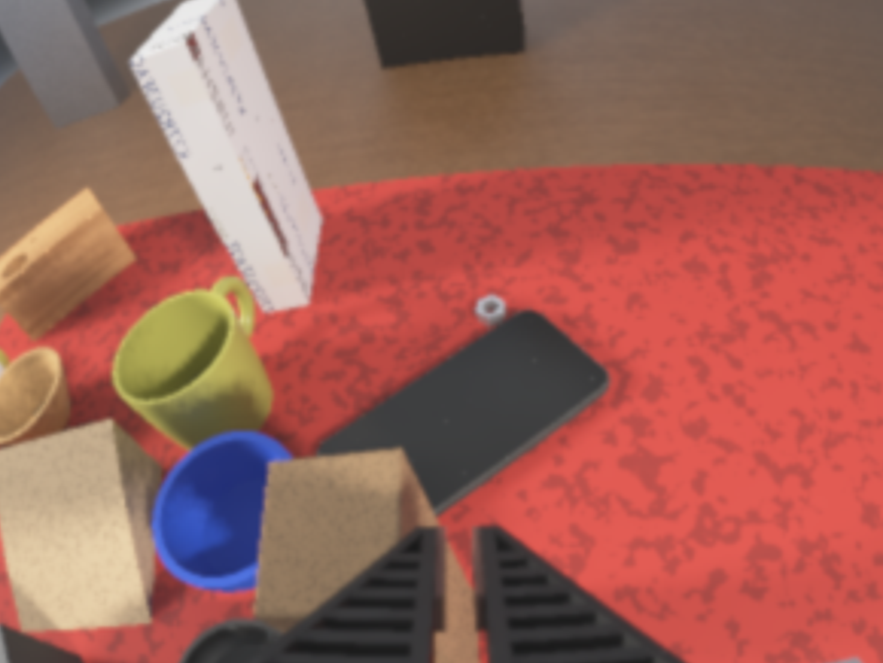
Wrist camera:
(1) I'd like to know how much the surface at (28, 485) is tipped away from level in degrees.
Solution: 29 degrees
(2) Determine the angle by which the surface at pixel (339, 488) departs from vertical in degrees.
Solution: 90 degrees
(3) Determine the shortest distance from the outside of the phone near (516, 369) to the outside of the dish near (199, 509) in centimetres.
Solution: 1.5 centimetres
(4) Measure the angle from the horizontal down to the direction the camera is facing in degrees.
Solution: 48 degrees
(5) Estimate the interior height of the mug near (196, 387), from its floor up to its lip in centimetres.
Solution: 5.9 centimetres
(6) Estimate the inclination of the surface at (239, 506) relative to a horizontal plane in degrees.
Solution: 1 degree
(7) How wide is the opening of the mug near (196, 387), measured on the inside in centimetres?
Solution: 7.6 centimetres
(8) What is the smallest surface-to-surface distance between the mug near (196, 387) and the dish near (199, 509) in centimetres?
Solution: 1.2 centimetres
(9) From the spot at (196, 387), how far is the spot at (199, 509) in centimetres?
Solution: 7.1 centimetres
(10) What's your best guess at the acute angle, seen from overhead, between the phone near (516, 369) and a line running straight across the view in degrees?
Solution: 34 degrees
